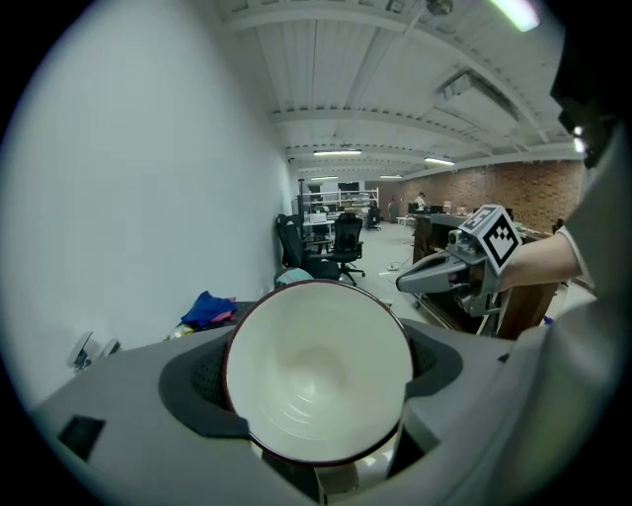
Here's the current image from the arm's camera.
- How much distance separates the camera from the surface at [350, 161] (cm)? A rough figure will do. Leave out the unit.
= 460
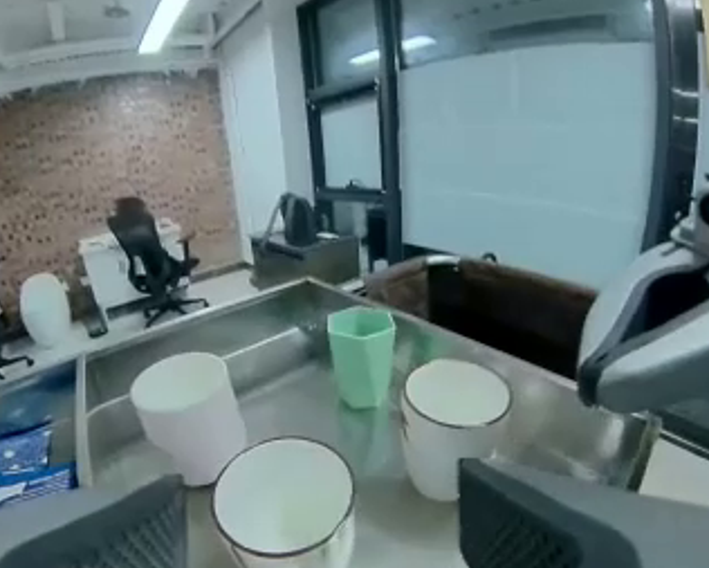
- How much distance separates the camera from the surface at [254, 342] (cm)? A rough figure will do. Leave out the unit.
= 47
